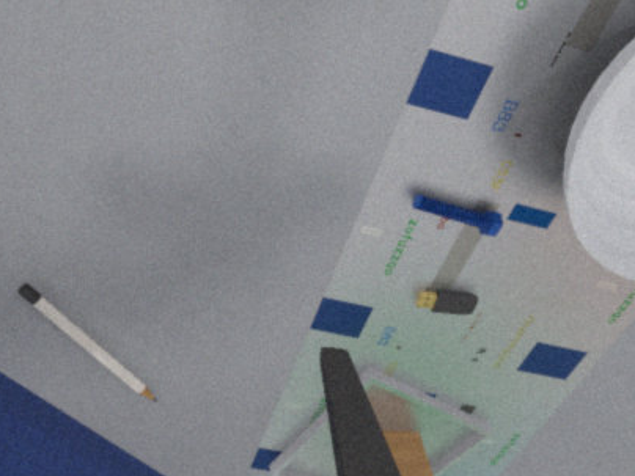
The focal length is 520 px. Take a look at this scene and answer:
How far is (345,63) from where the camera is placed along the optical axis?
0.300 m

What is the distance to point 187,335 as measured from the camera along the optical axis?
395 mm

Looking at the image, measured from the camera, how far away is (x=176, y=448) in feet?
1.531

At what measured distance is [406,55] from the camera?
0.992ft

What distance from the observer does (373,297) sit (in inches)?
15.50

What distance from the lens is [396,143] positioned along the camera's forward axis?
330 mm

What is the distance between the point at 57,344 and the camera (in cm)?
38.7

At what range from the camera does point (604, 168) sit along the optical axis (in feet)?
1.147

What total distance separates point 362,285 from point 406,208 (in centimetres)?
6.8

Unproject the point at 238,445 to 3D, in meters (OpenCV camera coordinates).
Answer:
(-0.074, 0.192, 0.472)

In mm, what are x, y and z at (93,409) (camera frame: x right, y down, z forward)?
(-195, 150, 429)
